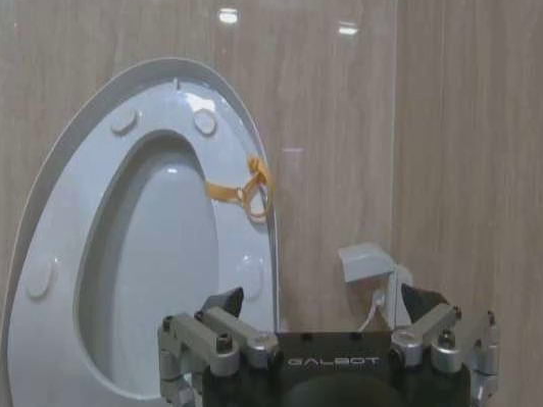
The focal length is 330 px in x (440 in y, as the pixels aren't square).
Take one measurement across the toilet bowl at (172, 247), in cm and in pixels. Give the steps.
Real size ≈ 38.5 cm
Edge pixels: (14, 247), (276, 247)
Size in pixels = 276 - 14 = 262 px
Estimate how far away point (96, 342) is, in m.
0.491
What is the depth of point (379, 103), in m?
0.861
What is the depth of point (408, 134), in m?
0.756
